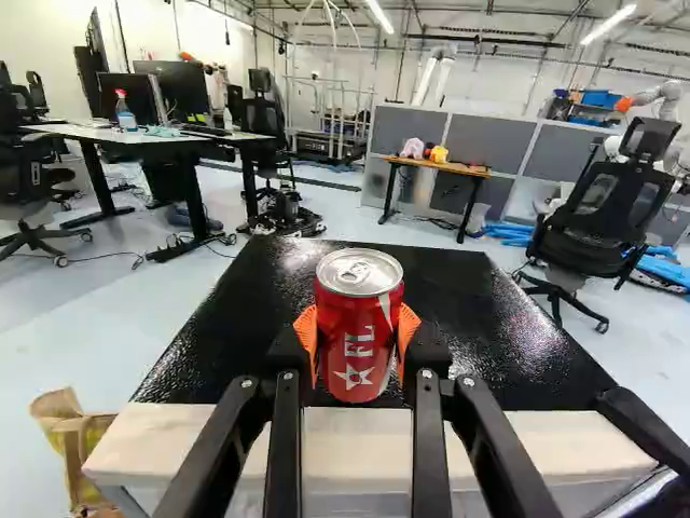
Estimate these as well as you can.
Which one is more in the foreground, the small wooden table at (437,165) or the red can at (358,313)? red can
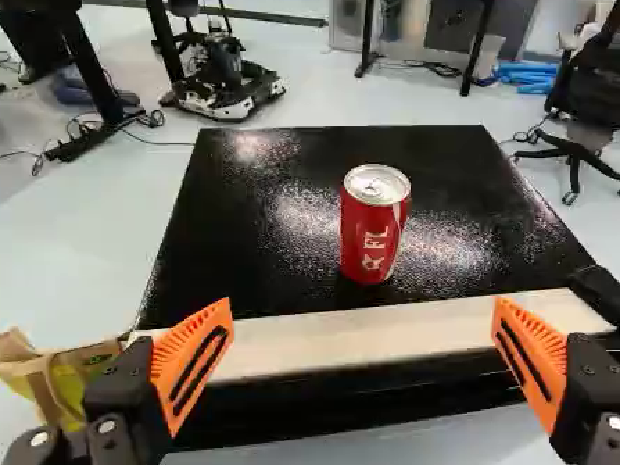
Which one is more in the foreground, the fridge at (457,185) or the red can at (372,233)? red can
